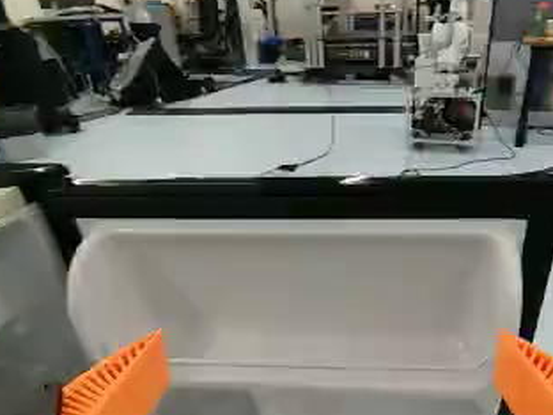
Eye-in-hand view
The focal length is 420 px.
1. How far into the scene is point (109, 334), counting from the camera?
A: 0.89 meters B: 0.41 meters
B
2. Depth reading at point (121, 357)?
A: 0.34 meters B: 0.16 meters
B
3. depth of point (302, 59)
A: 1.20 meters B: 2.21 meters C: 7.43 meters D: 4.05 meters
C
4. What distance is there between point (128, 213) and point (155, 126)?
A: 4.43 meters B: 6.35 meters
A
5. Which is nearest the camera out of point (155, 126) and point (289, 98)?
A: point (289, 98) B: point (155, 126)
B
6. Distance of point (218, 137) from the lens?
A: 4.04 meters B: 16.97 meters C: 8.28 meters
A
